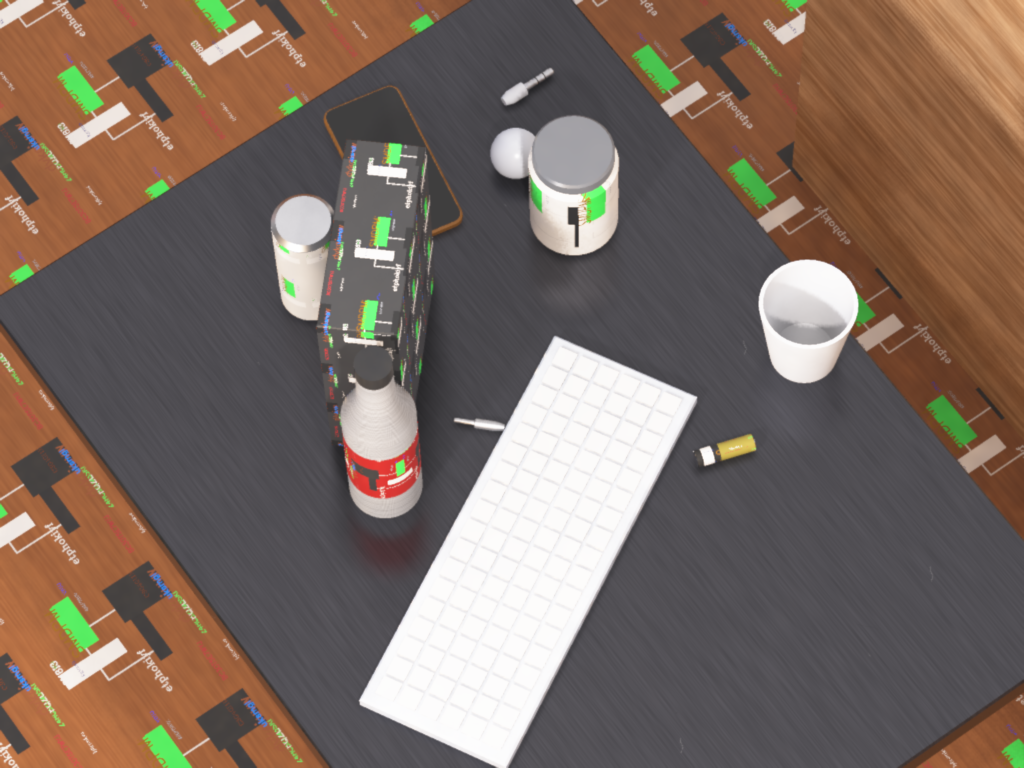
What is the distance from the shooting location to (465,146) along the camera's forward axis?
3.679 meters

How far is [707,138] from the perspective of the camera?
4537 mm

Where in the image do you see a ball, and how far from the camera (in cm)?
(512, 152), 362.9 cm

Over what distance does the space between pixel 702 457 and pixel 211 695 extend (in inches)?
35.66

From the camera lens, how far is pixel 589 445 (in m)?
3.539

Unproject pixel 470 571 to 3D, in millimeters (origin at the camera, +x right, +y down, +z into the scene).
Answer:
(-33, 151, 3494)

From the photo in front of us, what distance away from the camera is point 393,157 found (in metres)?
3.422

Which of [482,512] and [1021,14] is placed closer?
[482,512]

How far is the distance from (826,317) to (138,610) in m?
1.015

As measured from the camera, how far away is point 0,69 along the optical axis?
15.049 ft

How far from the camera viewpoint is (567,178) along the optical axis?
3527 millimetres

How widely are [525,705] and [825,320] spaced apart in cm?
41.9

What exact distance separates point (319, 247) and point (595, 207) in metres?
0.236

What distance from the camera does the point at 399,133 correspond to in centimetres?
367.6

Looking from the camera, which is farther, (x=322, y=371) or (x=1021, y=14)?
(x=1021, y=14)

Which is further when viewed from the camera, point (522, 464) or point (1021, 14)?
point (1021, 14)

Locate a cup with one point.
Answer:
[807,318]

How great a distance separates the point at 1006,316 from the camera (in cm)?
422.8

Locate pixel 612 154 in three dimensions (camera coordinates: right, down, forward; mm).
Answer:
(82, -187, 3535)
